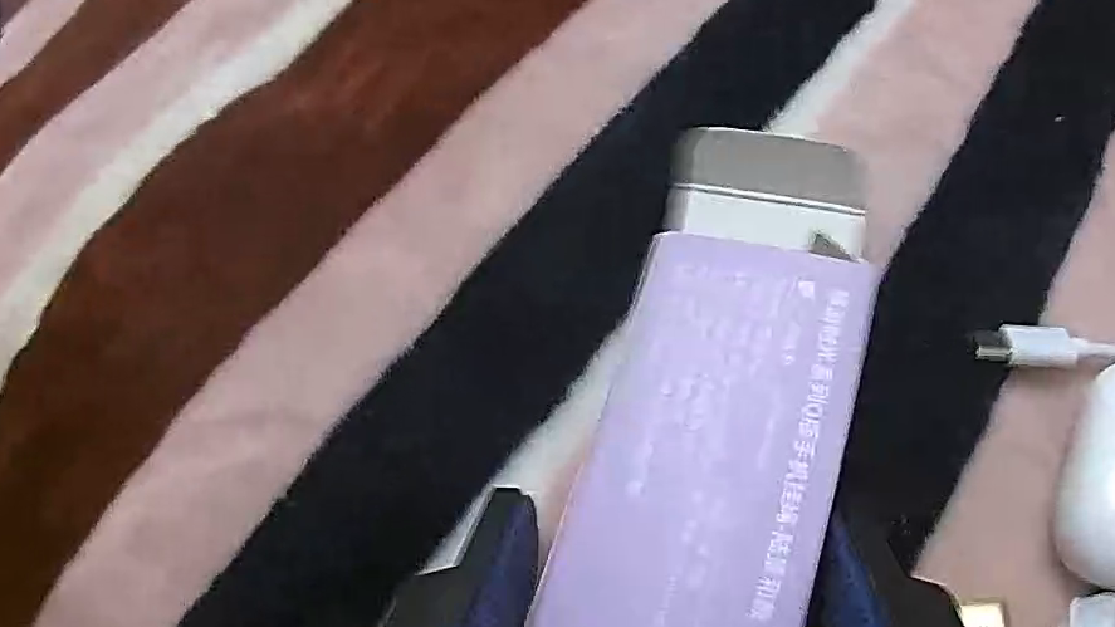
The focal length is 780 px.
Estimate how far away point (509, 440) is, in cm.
13.7
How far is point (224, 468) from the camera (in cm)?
13.6
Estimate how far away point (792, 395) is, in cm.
11.7
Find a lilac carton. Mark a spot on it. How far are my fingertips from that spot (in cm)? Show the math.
Where the fingertips would meet: pixel (671, 530), depth ≈ 12.9 cm
Lilac carton: pixel (678, 579), depth ≈ 10.6 cm
Forward = object depth − fingertip depth = 10.6 − 12.9 = -2.3 cm
Right of the fingertips ≈ 0.1 cm
Down from the fingertips ≈ 0.1 cm
Total distance = √(forward² + right² + down²) = √((-2.3)² + 0.1² + 0.1²) = 2.3 cm
